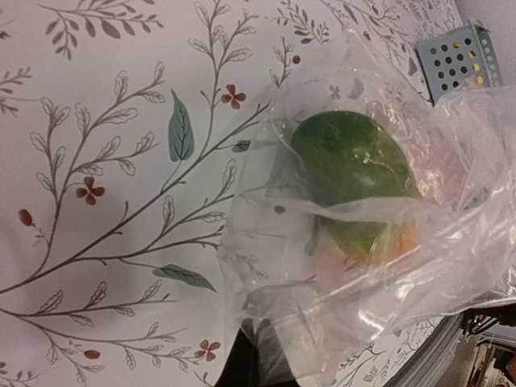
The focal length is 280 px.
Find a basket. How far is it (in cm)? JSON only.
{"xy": [454, 56], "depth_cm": 23.0}
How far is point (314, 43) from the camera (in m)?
0.18
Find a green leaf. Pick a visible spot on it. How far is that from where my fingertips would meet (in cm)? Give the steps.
Where the fingertips would meet: pixel (256, 331), depth ≈ 9.3 cm
Green leaf: pixel (180, 126), depth ≈ 12.8 cm
Forward = object depth - fingertip depth = 12.8 - 9.3 = 3.5 cm
Right of the fingertips ≈ -3.7 cm
Down from the fingertips ≈ -8.3 cm
Distance = sqrt(forward^2 + right^2 + down^2) = sqrt(3.5^2 + (-3.7)^2 + (-8.3)^2) = 9.7 cm
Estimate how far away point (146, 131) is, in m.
0.12
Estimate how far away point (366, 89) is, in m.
0.20
